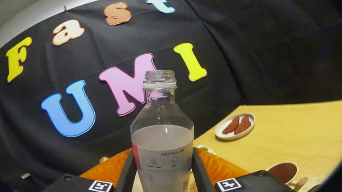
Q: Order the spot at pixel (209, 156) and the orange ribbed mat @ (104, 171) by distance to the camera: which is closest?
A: orange ribbed mat @ (104, 171)
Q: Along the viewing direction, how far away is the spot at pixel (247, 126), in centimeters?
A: 53.2
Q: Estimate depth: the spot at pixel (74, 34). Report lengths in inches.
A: 25.8
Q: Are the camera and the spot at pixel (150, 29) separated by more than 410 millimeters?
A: Yes.
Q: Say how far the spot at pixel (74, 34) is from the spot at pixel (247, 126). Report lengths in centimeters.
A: 114.8
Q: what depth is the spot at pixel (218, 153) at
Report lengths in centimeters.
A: 48.3
